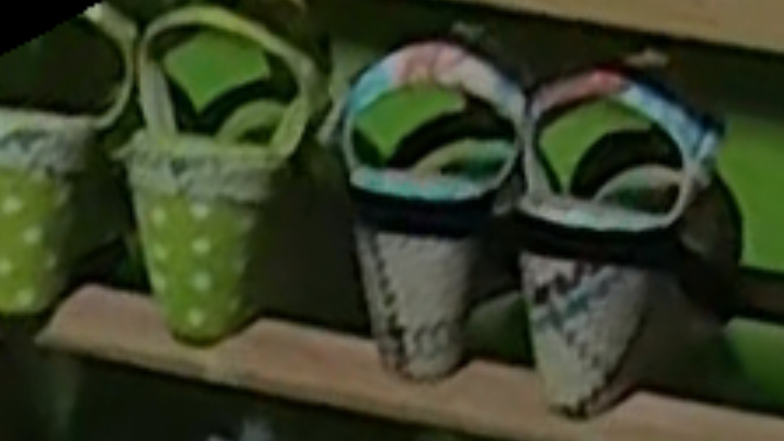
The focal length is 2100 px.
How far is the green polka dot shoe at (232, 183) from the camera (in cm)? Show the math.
Opposite edges: (258, 23), (173, 337)
Actual span parallel to the image plane ≈ 13.9 cm
Span in pixels = sqrt((258 - 173)^2 + (337 - 23)^2) = 325 px
Depth = focal length * actual span / span in pixels = 2100 * 13.9 / 325 = 89.8 cm
